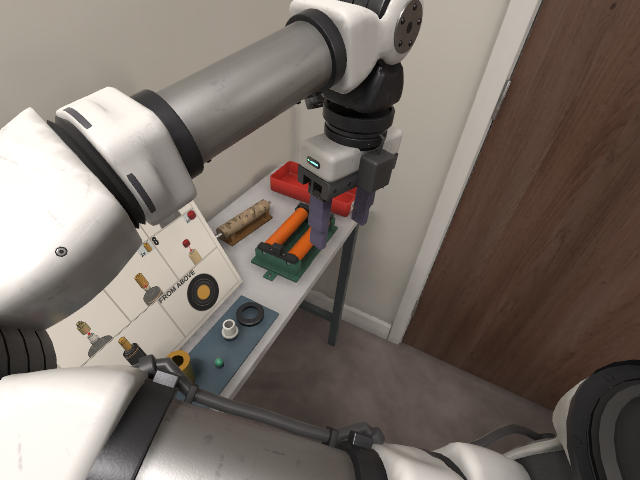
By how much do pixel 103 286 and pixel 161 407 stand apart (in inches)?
3.19

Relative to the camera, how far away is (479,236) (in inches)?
41.78

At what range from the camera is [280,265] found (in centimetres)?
74.5

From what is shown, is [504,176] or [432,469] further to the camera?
[504,176]

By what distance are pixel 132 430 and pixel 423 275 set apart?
1181mm

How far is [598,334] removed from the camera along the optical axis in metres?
1.067

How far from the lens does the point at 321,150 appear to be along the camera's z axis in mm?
328

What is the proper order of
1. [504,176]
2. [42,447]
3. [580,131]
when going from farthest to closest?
1. [504,176]
2. [580,131]
3. [42,447]

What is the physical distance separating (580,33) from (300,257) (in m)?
0.723

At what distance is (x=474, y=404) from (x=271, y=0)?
4.869 feet

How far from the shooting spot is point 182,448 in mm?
142

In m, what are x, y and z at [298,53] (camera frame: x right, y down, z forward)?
(-0.014, -0.121, 0.228)

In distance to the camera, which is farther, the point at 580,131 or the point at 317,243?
the point at 580,131

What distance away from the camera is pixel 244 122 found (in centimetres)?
21.5

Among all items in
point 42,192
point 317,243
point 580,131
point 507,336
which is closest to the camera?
point 42,192

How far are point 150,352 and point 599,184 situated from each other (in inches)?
40.51

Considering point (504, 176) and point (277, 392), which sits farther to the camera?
point (277, 392)

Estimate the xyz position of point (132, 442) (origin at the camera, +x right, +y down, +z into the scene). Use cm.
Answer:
(-7.1, 7.7, 13.3)

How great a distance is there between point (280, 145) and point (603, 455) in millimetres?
1053

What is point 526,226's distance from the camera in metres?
0.978

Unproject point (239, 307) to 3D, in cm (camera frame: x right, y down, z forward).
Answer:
(-15.3, 12.8, 66.5)

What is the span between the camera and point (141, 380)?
154 millimetres

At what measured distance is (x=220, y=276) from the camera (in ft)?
2.230
